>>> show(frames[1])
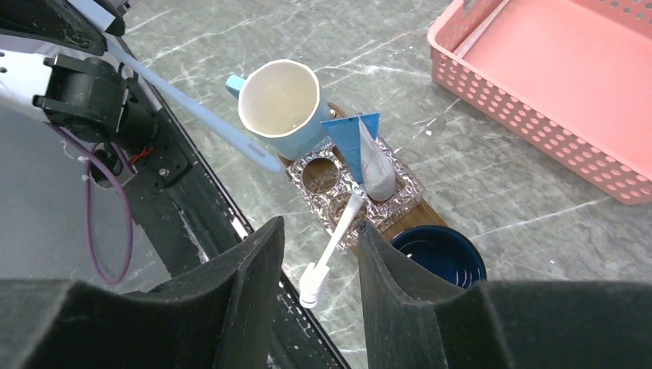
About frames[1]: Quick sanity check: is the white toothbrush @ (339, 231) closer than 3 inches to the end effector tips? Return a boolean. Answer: false
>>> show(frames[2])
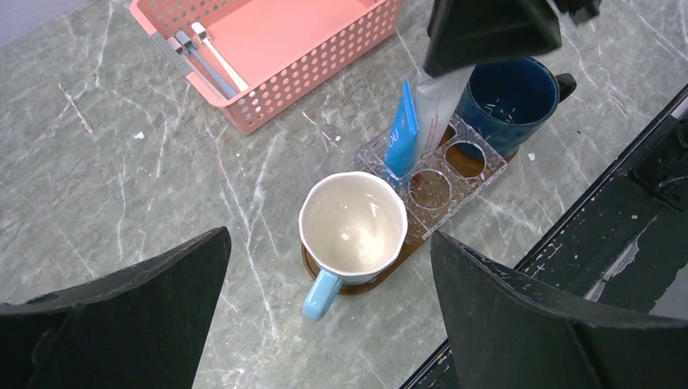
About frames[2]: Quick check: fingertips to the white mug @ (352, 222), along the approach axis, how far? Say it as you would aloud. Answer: four inches
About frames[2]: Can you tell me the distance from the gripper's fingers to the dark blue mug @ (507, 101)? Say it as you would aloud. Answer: fourteen inches
